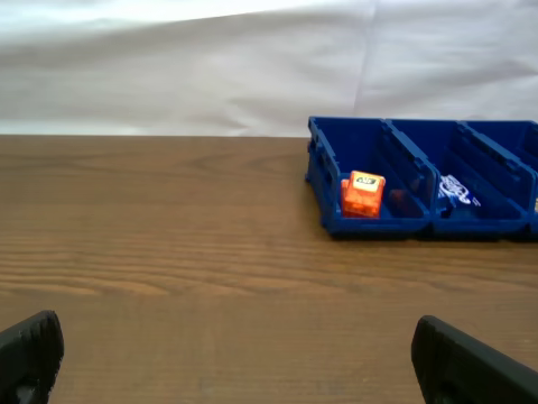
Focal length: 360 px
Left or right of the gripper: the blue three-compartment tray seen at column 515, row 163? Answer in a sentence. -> To reach the blue three-compartment tray seen at column 515, row 163, the hand has to go right.
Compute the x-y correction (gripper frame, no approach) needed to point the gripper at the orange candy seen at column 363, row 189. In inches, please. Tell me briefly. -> Move 4.9 inches right and 3.4 inches down.
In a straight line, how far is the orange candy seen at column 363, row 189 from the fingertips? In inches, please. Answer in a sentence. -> The orange candy seen at column 363, row 189 is located 13.0 inches from the end effector's fingertips.
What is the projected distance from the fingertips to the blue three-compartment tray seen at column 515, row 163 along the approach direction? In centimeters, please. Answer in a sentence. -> Looking down the gripper's axis, the fingertips are behind the blue three-compartment tray seen at column 515, row 163 by 29.7 centimeters.
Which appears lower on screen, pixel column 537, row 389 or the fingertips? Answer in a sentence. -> In the image, pixel column 537, row 389 appears lower than the fingertips.
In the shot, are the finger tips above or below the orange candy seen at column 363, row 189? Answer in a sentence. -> The finger tips appear below the orange candy seen at column 363, row 189 in the shot.
